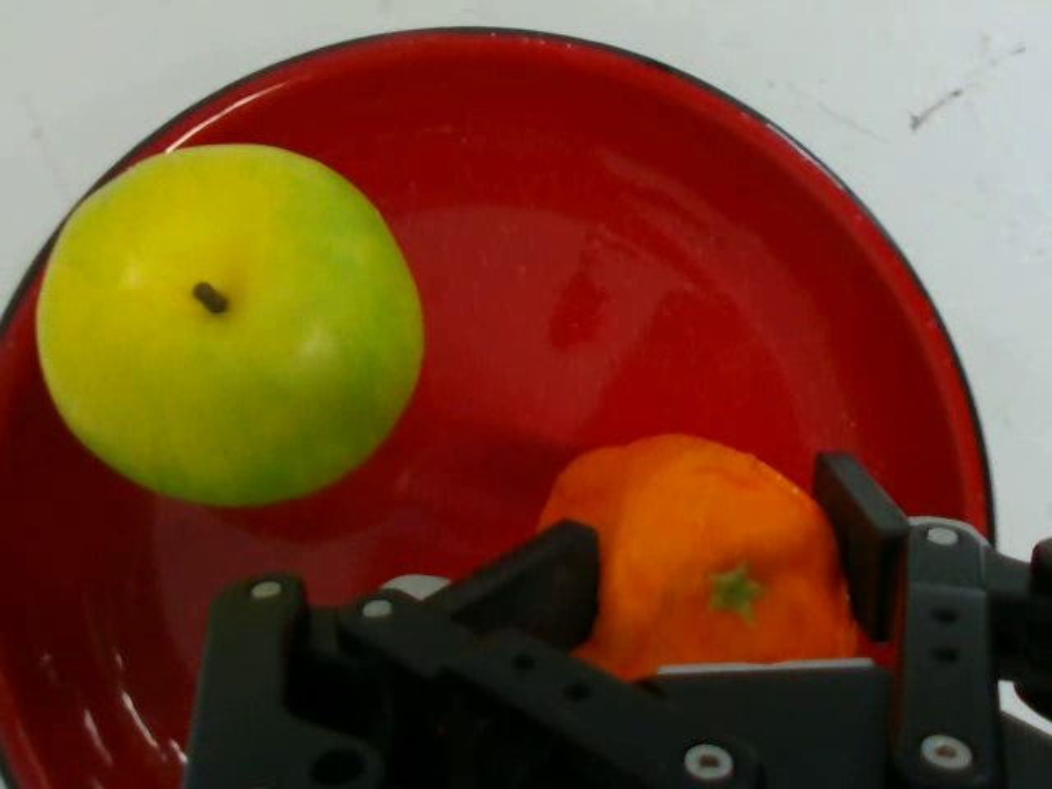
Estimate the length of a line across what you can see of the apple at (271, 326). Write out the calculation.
Actual span ≈ 7.5 cm
Endpoints: (36, 326), (423, 326)
Span in pixels = 423 − 36 = 387 px
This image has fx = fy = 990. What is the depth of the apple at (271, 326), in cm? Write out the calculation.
Distance from the camera = focal length × actual span / span in pixels = 990 × 7.5 / 387 = 19.2 cm
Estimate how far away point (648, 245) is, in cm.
26.3
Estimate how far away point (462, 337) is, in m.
0.256
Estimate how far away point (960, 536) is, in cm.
14.3
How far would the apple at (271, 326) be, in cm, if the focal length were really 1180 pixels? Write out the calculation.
Distance from the camera = focal length × actual span / span in pixels = 1180 × 7.5 / 387 = 22.9 cm
